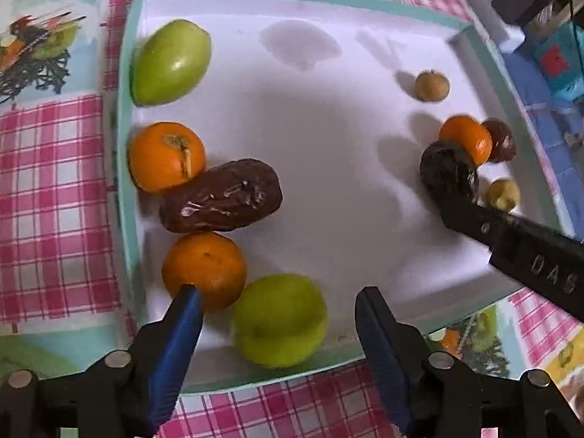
Q1. How wide is the green fruit @ [280, 322], for grasping purposes? No need to be exact.
A1. 40 mm

Q2. What's the distance from my viewpoint to the green fruit @ [280, 322]? No need to be exact.
A2. 129 mm

